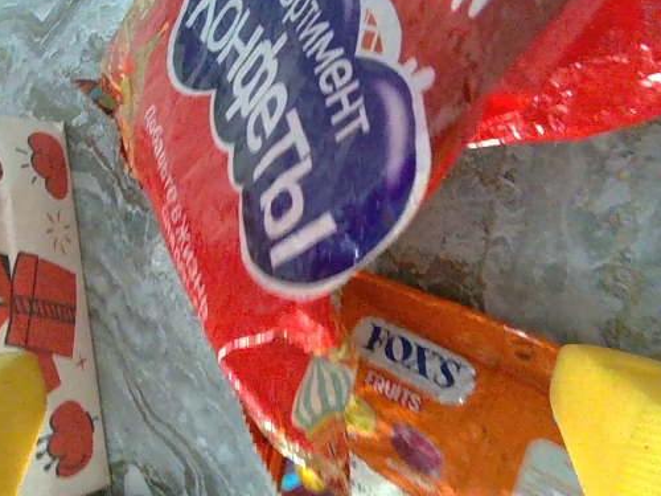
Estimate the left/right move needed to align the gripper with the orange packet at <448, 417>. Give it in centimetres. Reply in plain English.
Lining my fingers up with the orange packet at <448, 417> takes a sideways move of 4.6 cm right.
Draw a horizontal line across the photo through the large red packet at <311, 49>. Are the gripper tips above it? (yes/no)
No.
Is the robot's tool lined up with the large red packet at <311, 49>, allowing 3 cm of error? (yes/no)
No.
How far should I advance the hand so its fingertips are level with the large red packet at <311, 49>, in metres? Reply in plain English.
Along the gripper's pointing direction, the large red packet at <311, 49> lies ahead of the fingertips by 0.043 m.
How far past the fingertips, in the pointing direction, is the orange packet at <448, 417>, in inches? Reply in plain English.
The along-axis distance from the fingertips to the orange packet at <448, 417> works out to 1.6 in.
